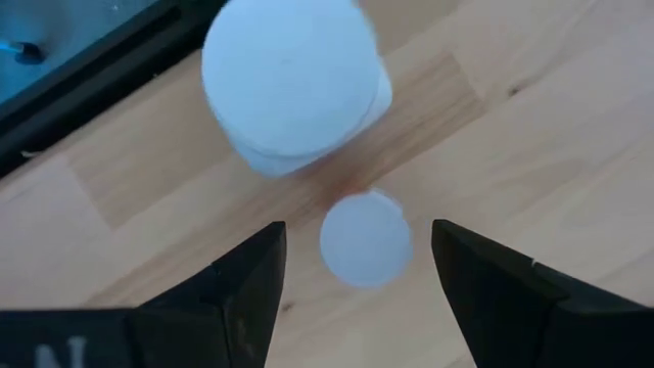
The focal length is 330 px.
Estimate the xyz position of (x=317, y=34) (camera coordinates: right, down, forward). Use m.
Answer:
(-0.002, -0.032, 0.070)

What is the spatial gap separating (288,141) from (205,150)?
0.097 meters

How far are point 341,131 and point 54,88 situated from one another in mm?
158

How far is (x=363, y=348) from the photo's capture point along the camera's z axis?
15.6 cm

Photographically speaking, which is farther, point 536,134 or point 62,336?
point 536,134

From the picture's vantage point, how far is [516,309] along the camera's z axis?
0.065 m

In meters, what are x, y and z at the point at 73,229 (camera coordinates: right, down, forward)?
(-0.123, 0.023, 0.159)

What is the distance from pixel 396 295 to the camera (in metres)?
0.155

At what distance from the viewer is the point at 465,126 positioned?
15.1 centimetres

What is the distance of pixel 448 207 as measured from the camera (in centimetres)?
15.3

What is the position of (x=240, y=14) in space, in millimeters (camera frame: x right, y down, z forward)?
(-18, -35, 69)

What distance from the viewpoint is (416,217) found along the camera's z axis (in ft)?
0.503

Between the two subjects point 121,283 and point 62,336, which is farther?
point 121,283

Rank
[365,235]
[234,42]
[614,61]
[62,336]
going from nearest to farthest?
[62,336] → [234,42] → [365,235] → [614,61]

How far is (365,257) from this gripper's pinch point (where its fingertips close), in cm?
1.7

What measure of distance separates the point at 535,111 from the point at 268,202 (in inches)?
5.17

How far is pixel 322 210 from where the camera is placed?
0.507 ft

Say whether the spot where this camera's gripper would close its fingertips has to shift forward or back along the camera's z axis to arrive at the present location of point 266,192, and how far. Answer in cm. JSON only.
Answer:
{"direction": "forward", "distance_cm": 4.6}

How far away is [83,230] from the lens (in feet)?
0.520

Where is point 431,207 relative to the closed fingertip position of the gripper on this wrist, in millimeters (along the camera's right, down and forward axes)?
(40, -7, 44)

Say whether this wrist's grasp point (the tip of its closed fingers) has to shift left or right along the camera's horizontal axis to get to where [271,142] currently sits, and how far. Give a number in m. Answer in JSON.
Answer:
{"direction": "left", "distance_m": 0.022}

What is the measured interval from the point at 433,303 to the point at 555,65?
0.124 meters

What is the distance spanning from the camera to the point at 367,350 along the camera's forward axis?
15.6 cm

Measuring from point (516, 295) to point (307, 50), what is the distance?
66mm

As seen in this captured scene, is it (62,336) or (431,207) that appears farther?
(431,207)

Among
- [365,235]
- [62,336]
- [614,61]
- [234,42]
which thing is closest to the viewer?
[62,336]

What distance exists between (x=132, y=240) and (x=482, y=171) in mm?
170
